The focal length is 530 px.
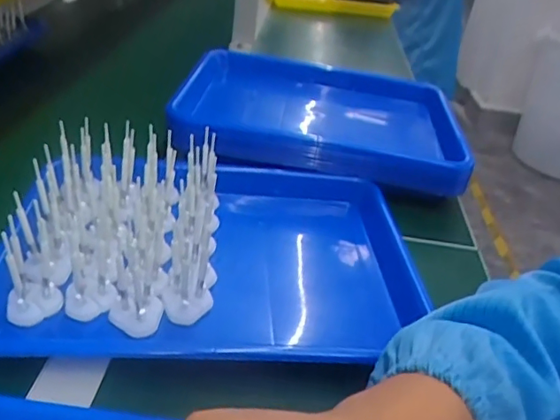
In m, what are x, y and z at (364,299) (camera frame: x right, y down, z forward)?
(0.072, 0.076, 0.451)

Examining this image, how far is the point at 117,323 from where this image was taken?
374 mm

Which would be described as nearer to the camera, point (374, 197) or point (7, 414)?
point (7, 414)

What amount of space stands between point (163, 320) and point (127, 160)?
152mm

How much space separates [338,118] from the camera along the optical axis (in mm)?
704

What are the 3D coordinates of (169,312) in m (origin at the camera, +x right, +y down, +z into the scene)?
(-0.081, 0.076, 0.391)

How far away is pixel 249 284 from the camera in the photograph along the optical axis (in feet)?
1.463

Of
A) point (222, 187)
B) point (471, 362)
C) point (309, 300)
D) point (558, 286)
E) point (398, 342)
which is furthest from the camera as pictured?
point (222, 187)

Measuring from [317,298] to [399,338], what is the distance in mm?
141

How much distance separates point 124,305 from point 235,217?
0.541ft

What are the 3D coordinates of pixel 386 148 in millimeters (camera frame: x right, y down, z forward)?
(140, -82, 701)

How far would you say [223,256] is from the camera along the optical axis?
458 mm

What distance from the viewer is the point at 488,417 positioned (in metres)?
0.261

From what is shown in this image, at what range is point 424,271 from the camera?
562 mm

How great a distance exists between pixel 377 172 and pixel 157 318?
0.919ft

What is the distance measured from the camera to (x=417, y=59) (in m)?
2.160

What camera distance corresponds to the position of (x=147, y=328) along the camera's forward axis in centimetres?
37.5

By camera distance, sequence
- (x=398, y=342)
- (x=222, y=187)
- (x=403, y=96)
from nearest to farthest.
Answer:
(x=398, y=342) → (x=222, y=187) → (x=403, y=96)

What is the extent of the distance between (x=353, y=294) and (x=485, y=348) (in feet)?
0.590

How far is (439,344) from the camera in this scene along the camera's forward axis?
28.8cm

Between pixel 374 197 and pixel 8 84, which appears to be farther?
pixel 8 84

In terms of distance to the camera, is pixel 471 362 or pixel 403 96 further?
pixel 403 96

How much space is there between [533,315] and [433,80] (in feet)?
7.837
